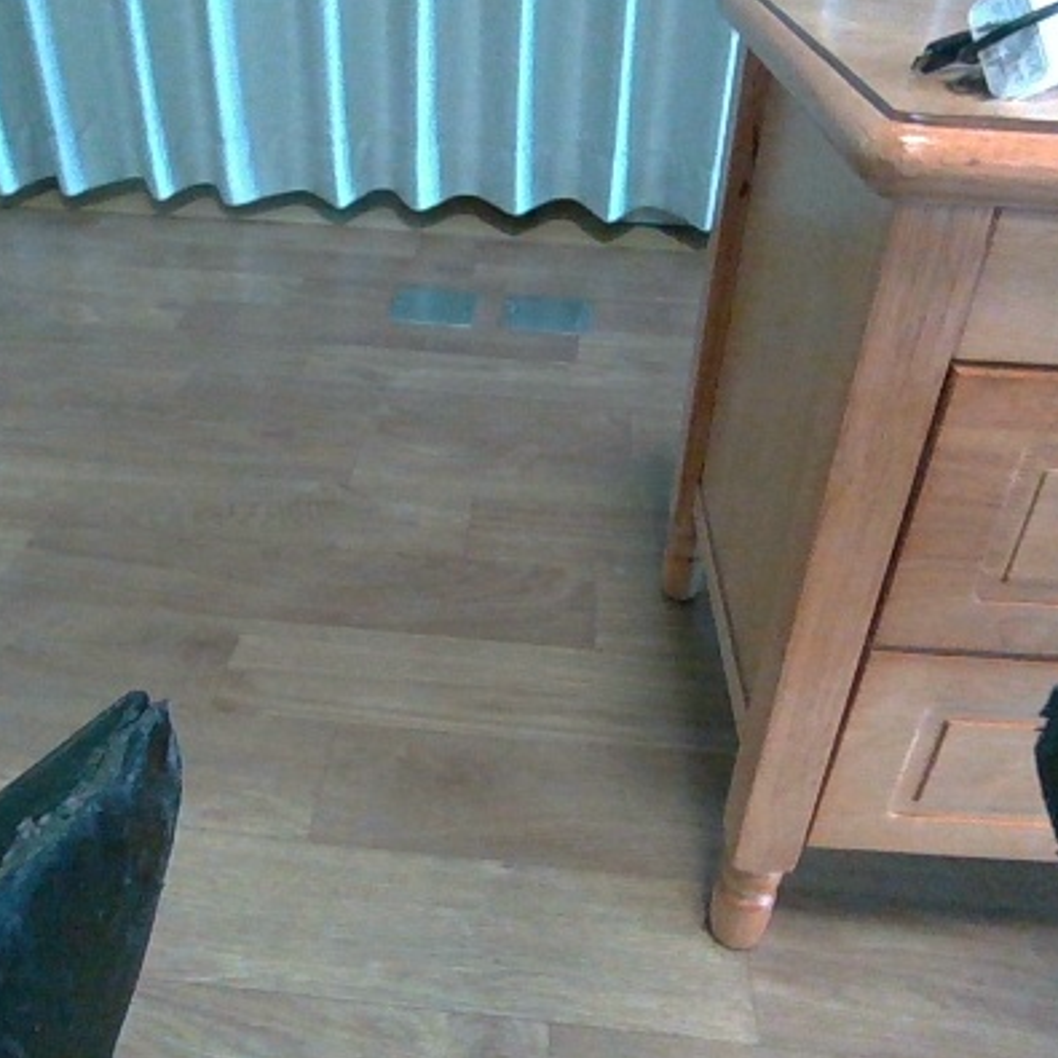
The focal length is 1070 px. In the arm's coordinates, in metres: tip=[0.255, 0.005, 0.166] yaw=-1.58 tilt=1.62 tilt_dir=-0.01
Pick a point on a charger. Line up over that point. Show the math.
Charger: pixel (1040, 38)
Where the gripper would land: below the image
Offset right in the image ≈ 0.185 m
Offset up in the image ≈ 0.337 m
Image right, in the arm's axes = (cos(yaw), sin(yaw)) = (cos(-1.58), sin(-1.58)) = (-0.009, -1.000)
Image up, in the arm's axes = (-sin(yaw), cos(yaw)) = (1.000, -0.009)
Move = offset right × image right + offset up × image up = 0.185 × (-0.009, -1.000) + 0.337 × (1.000, -0.009) = (0.335, -0.188) m
Target = tip + move = (0.255, 0.005) + (0.335, -0.188) = (0.590, -0.183) m
Length of the move = √(0.335² + (-0.188)²) = 0.384 m
Lined up before moving (within 0.02 m)? 0.384 ≥ 0.02, so no
